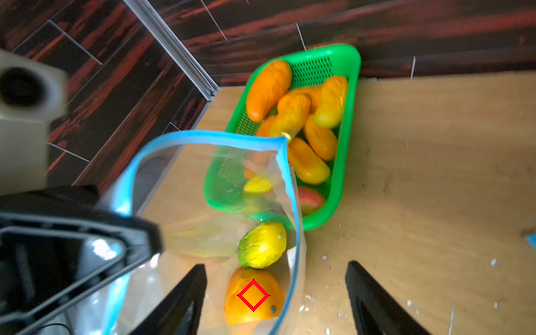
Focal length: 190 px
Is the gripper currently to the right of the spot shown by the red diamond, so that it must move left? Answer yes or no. yes
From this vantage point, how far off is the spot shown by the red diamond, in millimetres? It's 245 mm away.
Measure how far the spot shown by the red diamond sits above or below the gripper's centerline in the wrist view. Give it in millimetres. 162 mm down.
